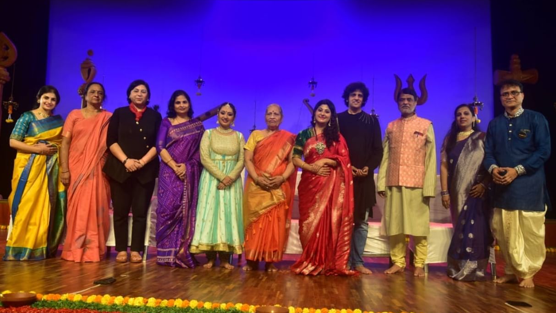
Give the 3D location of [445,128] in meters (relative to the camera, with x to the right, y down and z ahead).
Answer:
(2.61, -0.44, 6.83)

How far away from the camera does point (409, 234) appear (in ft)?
12.1

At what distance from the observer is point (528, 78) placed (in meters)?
5.90

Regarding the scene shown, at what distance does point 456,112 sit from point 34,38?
6.60 meters

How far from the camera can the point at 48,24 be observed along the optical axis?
729cm

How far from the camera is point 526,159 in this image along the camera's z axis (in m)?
3.36

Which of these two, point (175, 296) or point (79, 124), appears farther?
point (79, 124)

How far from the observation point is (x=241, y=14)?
24.7ft

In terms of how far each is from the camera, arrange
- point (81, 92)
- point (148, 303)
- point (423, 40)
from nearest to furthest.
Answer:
point (148, 303) → point (81, 92) → point (423, 40)

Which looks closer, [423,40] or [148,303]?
[148,303]

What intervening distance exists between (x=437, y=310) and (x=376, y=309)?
1.10 ft

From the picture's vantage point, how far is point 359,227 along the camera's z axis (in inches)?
146

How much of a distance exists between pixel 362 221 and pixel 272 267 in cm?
85

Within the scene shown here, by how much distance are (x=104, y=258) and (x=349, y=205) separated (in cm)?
223

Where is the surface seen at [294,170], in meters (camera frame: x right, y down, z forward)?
(0.14, 0.12, 3.72)

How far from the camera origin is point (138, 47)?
7.53 m

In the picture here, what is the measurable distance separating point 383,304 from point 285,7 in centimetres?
604

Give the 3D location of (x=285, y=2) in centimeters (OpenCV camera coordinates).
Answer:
(13, -264, 748)

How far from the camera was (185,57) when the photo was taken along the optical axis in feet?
24.4

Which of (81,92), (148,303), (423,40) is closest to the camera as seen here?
(148,303)

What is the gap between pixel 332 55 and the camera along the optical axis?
7254mm

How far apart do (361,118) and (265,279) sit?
1608 millimetres
